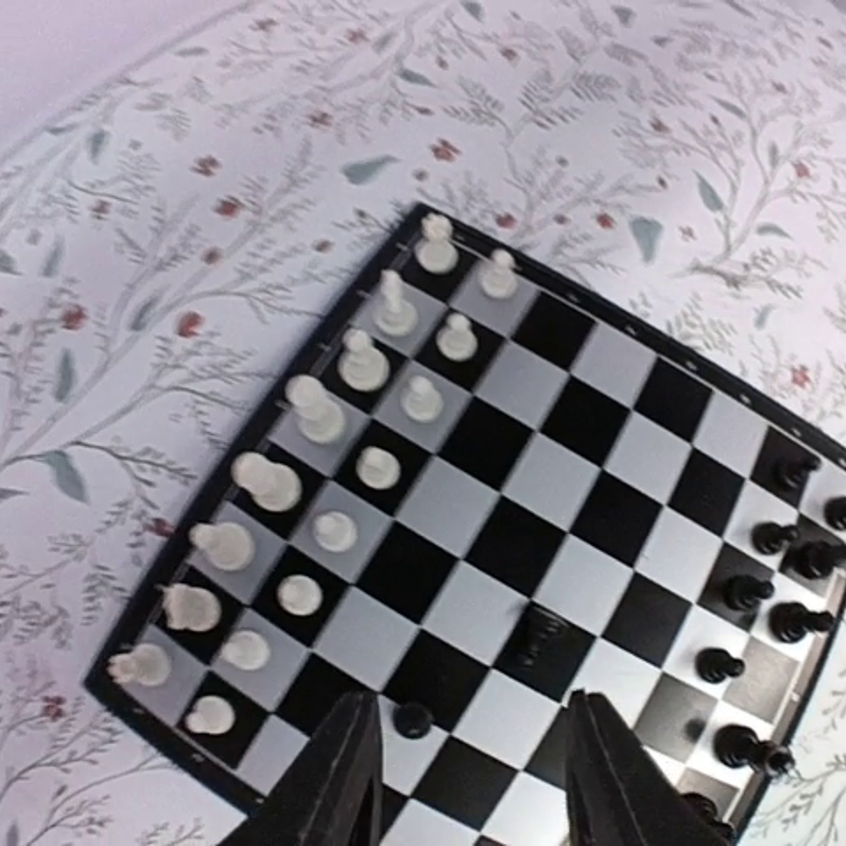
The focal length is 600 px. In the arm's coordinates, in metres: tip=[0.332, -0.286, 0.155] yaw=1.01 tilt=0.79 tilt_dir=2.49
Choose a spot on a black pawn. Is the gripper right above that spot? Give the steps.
Black pawn: pixel (415, 719)
Spot straight below the gripper: (442, 662)
Offset right in the image ≈ -0.011 m
Offset up in the image ≈ -0.024 m
Image right, in the arm's axes = (cos(yaw), sin(yaw)) = (cos(1.01), sin(1.01)) = (0.532, 0.847)
Image up, in the arm's axes = (-sin(yaw), cos(yaw)) = (-0.847, 0.532)
Move = offset right × image right + offset up × image up = -0.011 × (0.532, 0.847) + (-0.024) × (-0.847, 0.532) = (0.014, -0.022) m
New position = tip + move = (0.332, -0.286) + (0.014, -0.022) = (0.346, -0.308) m
Length of the move = √(0.014² + (-0.022)²) = 0.026 m
Lined up (within 0.02 m)? 0.026 ≥ 0.02, so no
